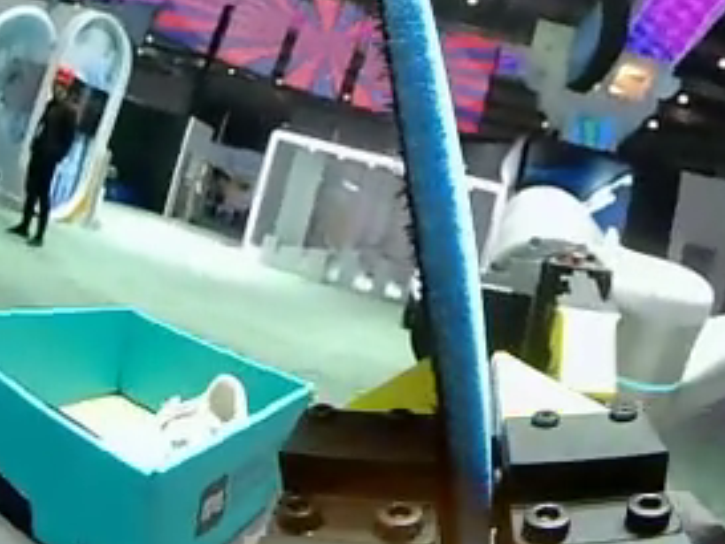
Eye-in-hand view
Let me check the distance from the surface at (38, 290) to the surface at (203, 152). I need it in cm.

448.9 cm.

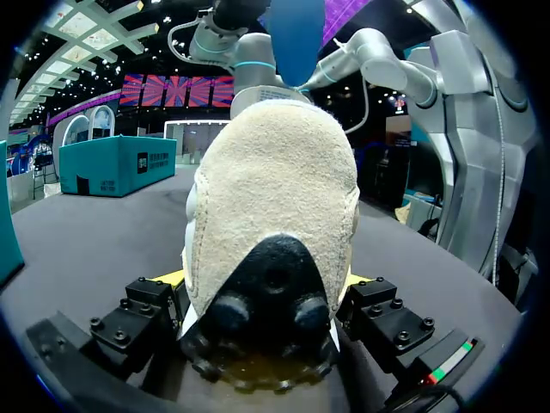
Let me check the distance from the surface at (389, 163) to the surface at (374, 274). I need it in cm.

540.1 cm.

